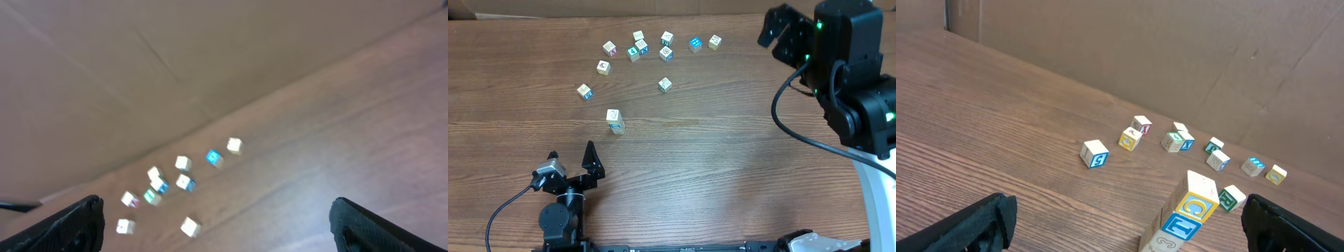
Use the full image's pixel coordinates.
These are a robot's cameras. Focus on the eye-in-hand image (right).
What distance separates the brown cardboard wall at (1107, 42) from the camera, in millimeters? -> 586 millimeters
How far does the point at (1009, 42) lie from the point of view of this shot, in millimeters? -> 636 millimeters
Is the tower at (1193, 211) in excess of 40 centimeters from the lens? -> No
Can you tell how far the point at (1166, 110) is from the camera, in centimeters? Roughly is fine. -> 64 centimeters
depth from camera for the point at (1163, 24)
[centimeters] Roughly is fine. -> 54 centimeters
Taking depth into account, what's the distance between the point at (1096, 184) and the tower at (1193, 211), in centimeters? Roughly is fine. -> 16 centimeters
